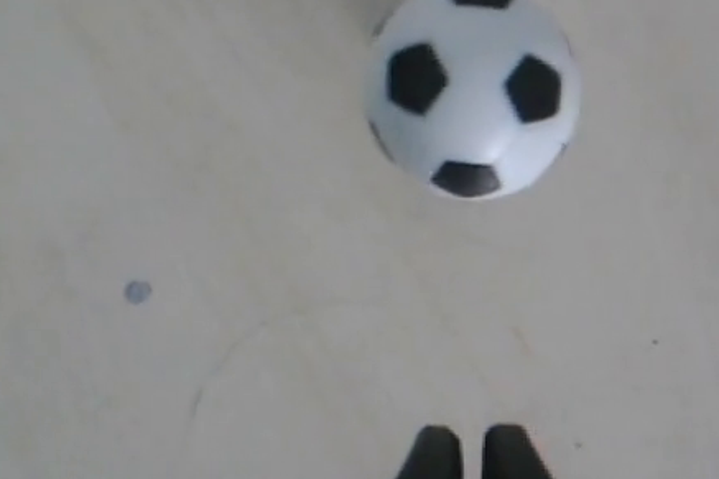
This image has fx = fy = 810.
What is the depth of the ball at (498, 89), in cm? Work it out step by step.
Real size ~ 3.2 cm
Edges: (367, 89), (579, 89)
Size in pixels = 579 - 367 = 212 px
Depth = focal length * real size / size in pixels = 810 * 3.2 / 212 = 12.2 cm
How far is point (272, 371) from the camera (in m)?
0.157
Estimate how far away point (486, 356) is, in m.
0.161
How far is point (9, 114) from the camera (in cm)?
14.3
